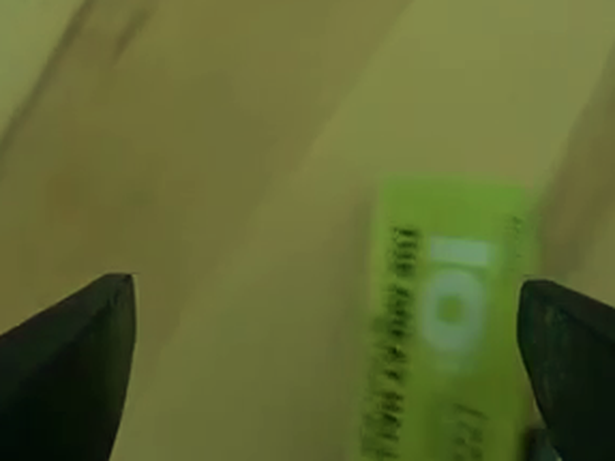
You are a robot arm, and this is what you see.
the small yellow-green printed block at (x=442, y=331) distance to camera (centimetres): 13.4
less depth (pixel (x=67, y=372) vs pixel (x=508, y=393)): pixel (x=67, y=372)
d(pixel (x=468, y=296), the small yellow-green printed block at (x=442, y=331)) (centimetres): 0.8
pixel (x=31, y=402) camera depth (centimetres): 7.1
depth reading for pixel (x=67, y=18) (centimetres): 14.6
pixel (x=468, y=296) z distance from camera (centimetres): 13.3
